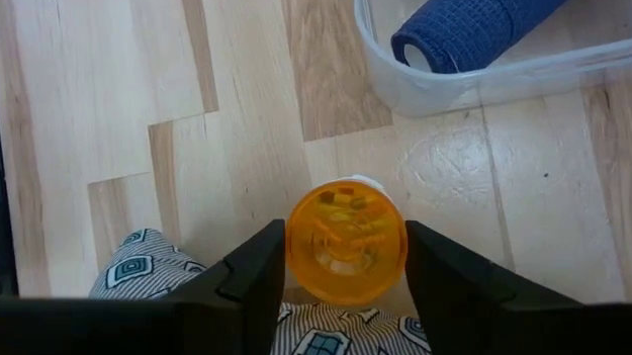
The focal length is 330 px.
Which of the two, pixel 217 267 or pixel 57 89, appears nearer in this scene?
pixel 217 267

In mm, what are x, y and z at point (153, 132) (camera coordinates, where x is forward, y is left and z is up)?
(187, 93, 26)

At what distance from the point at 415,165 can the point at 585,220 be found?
0.083 m

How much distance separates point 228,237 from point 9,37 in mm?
189

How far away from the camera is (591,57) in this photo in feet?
0.508

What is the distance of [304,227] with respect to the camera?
0.104 metres

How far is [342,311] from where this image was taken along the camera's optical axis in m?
0.125

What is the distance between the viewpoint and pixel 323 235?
0.104 m

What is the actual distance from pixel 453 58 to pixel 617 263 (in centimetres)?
12.5

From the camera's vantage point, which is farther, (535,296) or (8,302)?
(535,296)

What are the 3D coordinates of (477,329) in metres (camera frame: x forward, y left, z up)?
(0.065, -0.032, -0.030)

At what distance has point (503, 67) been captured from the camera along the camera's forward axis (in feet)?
0.483

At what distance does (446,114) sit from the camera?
0.164 m

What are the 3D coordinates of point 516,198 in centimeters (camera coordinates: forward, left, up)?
(15.9, -9.7, -1.0)

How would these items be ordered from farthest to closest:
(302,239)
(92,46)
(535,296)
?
(92,46)
(302,239)
(535,296)

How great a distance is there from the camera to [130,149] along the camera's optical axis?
18.9 cm

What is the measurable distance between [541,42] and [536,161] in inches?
2.26

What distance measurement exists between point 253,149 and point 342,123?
5.0 centimetres

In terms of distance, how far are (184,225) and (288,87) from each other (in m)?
0.095

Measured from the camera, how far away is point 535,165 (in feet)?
0.517

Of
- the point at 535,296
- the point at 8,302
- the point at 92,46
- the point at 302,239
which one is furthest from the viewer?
the point at 92,46

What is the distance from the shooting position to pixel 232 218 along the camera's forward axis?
179mm

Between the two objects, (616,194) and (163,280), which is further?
(616,194)
